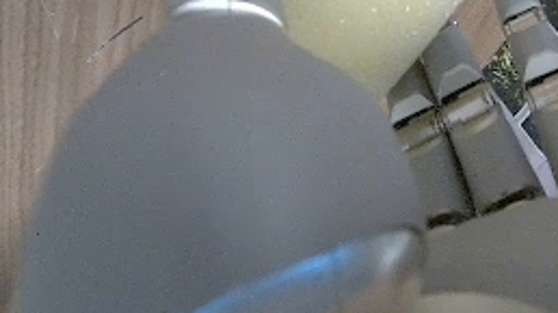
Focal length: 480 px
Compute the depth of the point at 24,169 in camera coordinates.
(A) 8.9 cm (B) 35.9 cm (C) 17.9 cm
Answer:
B
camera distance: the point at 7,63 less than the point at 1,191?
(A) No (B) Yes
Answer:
B
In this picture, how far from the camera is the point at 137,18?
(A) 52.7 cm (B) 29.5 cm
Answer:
B
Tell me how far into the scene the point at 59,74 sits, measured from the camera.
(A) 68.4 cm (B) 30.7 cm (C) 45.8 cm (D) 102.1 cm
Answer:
B
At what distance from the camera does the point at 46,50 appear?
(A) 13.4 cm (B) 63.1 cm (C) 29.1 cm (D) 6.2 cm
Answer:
C
